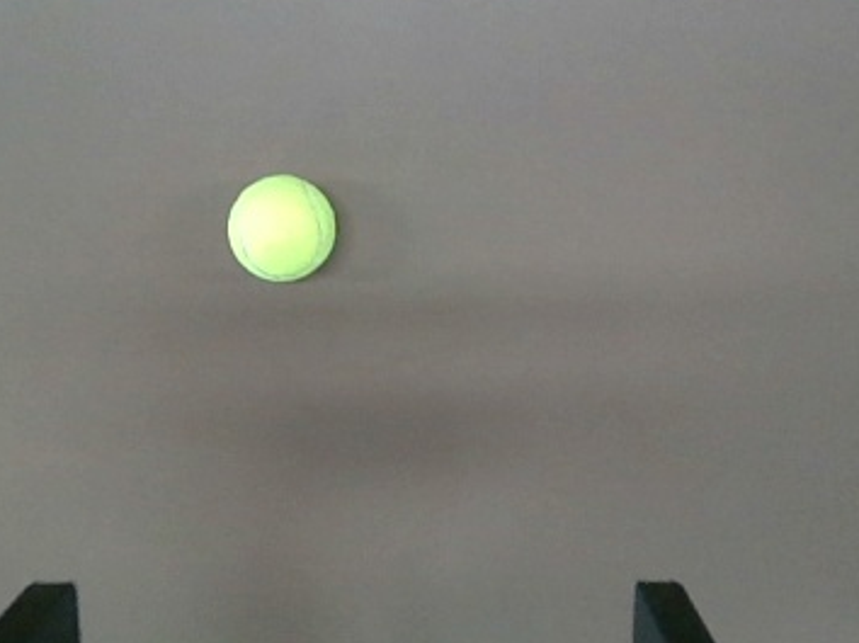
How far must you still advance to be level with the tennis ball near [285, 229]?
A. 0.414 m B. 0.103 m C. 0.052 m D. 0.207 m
A
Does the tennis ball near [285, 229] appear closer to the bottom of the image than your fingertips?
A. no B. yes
A
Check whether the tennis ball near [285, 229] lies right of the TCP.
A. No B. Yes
A
